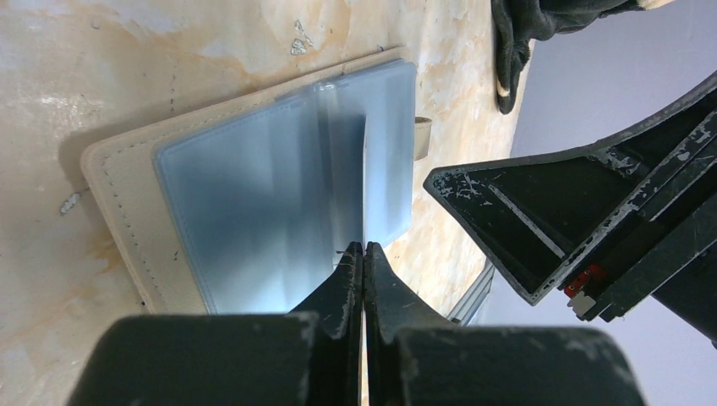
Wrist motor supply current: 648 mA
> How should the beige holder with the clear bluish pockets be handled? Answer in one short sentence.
Hold it gently by its edge so the thin pockets don't tear or crease.
> So how far away from us is the spot at x=31, y=311 in this picture (inches)? A rough figure will do.
3
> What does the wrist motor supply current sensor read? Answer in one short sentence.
The wrist motor supply current reads 648 mA.
> Who's closer to the camera, the spot at x=645, y=280 or the spot at x=188, y=44?
spot at x=188, y=44
> what is distance of the spot at x=480, y=267 to the camera
Use inches. A rough figure will do.
22
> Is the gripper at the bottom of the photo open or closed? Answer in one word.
Closed
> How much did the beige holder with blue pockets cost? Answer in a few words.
Can't tell from the photo.
> Is the open holder near x=254, y=211 less than 11 inches from the camera? (Y/N)
Y
